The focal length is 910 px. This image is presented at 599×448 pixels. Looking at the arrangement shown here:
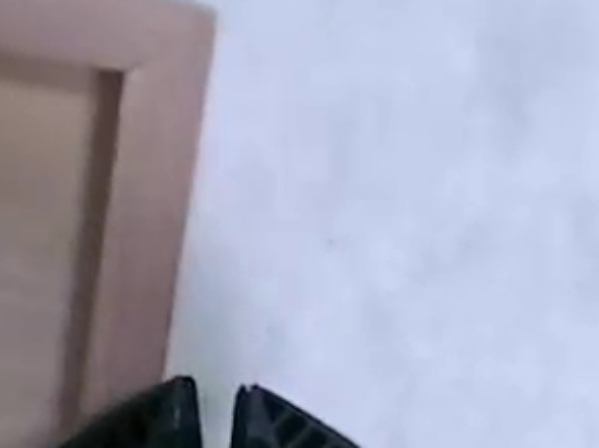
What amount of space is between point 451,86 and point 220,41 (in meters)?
0.035

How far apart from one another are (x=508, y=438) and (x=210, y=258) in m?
0.056

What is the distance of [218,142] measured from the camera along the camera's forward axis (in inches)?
5.39

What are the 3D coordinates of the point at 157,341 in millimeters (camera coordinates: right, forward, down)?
(-21, 134, 17)

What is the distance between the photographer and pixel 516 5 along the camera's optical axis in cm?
14.1

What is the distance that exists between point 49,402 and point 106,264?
0.90 inches

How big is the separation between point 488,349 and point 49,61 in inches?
3.09

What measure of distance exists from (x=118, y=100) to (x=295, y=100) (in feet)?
0.086

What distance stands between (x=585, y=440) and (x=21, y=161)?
9.8 cm

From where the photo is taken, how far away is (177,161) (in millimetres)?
131

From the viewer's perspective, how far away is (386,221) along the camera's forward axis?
0.141m

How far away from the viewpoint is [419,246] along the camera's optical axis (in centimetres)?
14.2

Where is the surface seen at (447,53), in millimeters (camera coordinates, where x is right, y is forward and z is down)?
(22, 140, -25)

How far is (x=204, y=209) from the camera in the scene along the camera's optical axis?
137 mm

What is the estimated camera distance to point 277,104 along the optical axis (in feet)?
0.451

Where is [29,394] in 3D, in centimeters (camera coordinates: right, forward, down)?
(-4.0, 13.3, 2.5)

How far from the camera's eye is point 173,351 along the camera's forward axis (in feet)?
0.454

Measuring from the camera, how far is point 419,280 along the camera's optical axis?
142 millimetres
